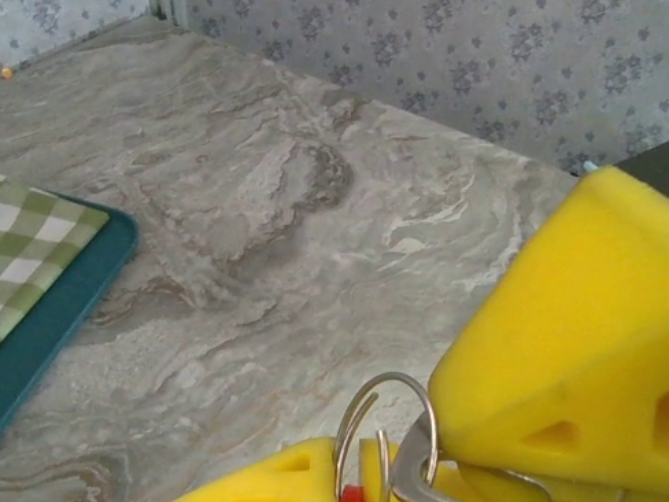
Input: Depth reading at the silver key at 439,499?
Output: 2.6 in
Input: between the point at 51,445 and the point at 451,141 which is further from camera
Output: the point at 451,141
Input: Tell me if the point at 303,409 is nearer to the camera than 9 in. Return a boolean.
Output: false
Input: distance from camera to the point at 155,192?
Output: 20.6 in
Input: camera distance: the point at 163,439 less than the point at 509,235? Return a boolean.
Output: true
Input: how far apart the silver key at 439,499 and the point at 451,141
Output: 24.5 in
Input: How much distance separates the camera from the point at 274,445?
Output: 14.1 in
